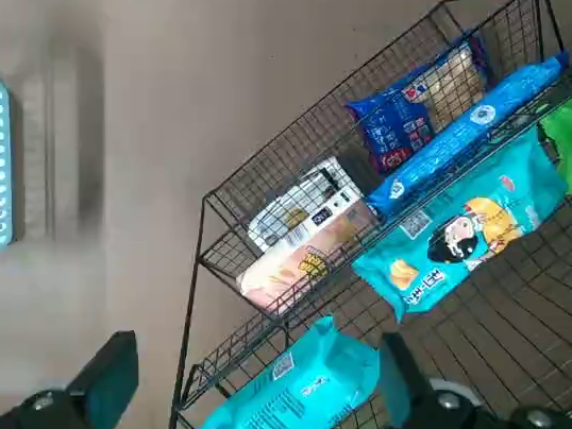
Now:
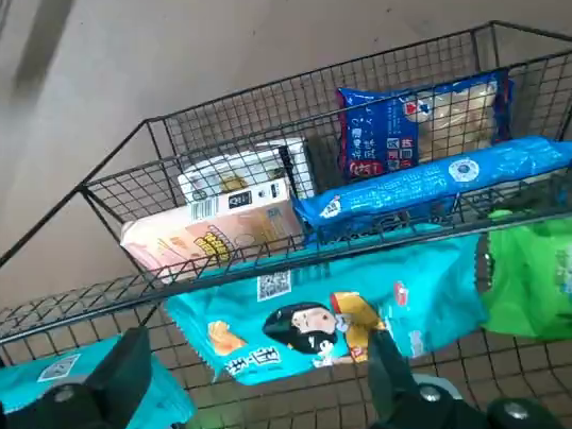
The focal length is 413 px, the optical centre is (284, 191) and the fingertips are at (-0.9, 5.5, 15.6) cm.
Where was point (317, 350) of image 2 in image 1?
[466, 257]
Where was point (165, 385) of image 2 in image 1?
[361, 350]
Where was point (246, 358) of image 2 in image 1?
[420, 286]
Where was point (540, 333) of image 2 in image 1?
out of view
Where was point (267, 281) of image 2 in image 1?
[410, 225]
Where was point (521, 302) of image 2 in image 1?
out of view
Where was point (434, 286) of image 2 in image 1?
[526, 169]
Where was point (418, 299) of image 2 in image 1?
[521, 182]
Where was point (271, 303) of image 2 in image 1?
[423, 235]
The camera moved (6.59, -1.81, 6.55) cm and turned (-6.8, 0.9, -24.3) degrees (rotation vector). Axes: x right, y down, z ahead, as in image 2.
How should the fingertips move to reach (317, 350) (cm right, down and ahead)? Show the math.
Match in image 1: (466, 257)
Lens distortion: small
Without the rotation = (466, 257) rotated by (6.8, -0.9, 24.3) degrees = (423, 274)
Shift in x = 423 - 317 = 106 px
Pixels from centre = 423 - 284 = 139 px
Depth = (focal length · move right - pixels from centre · move ahead) / shift = (413 · 6.59 - 139 · 6.55) / 106 = (2721.67 - 910.45) / 106 = 1811.22 / 106 = 17.1 cm
Right of the camera = (x - centre x) · depth / focal length = (317 - 284) · 17.1 / 413 = 1.4 cm
Down from the camera = (y - centre y) · depth / focal length = (350 - 191) · 17.1 / 413 = 6.6 cm
Offset = (right, down, depth) - fingertips = (1.4, 6.6, 17.1) - (-0.9, 5.5, 15.6) = (2.3, 1.1, 1.5) cm
Would closing now pinch that exact spot? maybe
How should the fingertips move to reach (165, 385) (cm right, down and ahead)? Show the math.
Match in image 1: (361, 350)
Lens distortion: small
Without the rotation = (361, 350) rotated by (6.8, -0.9, 24.3) degrees = (292, 312)
Shift in x = 292 - 165 = 127 px
Pixels from centre = 292 - 284 = 8 px
Depth = (focal length · move right - pixels from centre · move ahead) / shift = (413 · 6.59 - 8 · 6.55) / 127 = (2721.67 - 52.4) / 127 = 2669.27 / 127 = 21.0 cm
Right of the camera = (x - centre x) · depth / focal length = (165 - 284) · 21.0 / 413 = -6.1 cm
Down from the camera = (y - centre y) · depth / focal length = (385 - 191) · 21.0 / 413 = 9.9 cm
Offset = (right, down, depth) - fingertips = (-6.1, 9.9, 21.0) - (-0.9, 5.5, 15.6) = (-5.2, 4.4, 5.4) cm
Would closing now pinch that exact spot? no
